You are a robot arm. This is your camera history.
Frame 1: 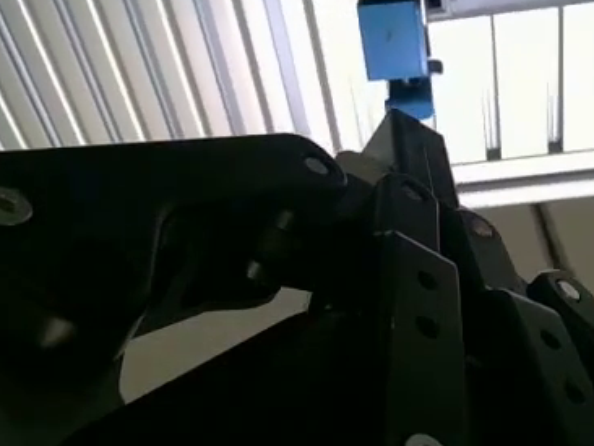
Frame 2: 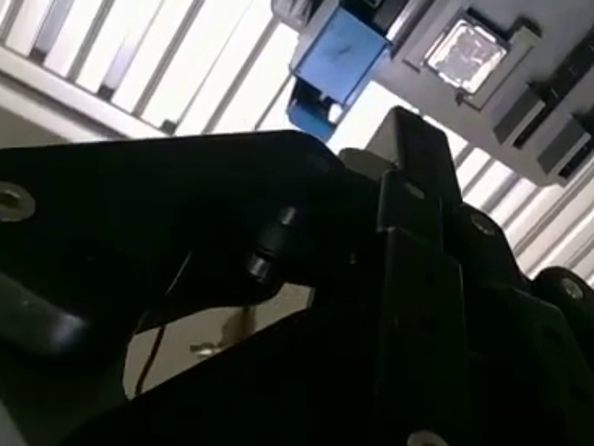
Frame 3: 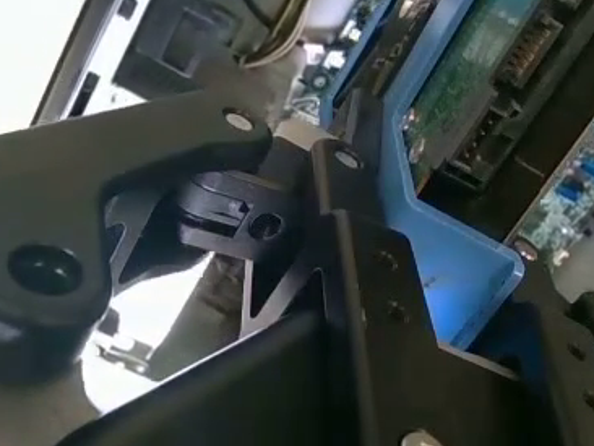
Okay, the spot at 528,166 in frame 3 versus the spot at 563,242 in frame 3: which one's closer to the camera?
the spot at 528,166 in frame 3

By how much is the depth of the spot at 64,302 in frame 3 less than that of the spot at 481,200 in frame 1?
343 millimetres

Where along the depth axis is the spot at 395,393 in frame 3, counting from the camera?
roughly 70 millimetres

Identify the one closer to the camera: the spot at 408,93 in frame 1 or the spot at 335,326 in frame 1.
the spot at 335,326 in frame 1

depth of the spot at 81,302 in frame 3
roughly 71 millimetres

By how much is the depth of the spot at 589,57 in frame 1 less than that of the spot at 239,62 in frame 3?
76 millimetres

